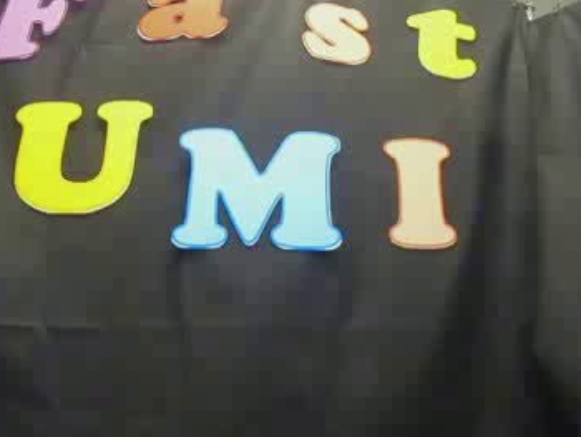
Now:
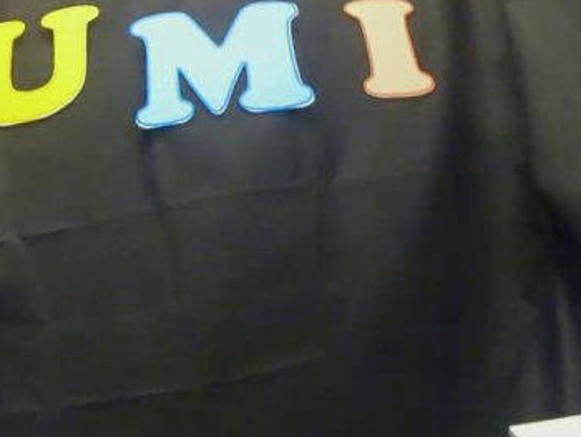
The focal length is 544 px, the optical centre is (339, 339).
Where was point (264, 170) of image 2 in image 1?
[283, 306]
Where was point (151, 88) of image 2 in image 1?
[191, 207]
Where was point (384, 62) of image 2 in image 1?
[412, 210]
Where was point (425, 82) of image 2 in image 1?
[448, 235]
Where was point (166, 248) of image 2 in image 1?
[181, 363]
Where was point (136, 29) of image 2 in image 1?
[186, 139]
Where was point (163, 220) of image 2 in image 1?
[183, 336]
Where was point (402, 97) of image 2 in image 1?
[424, 248]
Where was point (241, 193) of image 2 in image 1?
[259, 322]
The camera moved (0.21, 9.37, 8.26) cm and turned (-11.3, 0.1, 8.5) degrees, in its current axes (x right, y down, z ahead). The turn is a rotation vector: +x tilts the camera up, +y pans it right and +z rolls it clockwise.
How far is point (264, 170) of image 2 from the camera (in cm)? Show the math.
In image 1: (283, 306)
Lens distortion: too large to triangulate
Depth by eye ≈ 103.6 cm
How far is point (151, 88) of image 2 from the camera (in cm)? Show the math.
In image 1: (191, 207)
Lens distortion: too large to triangulate
Depth by eye ≈ 96.2 cm
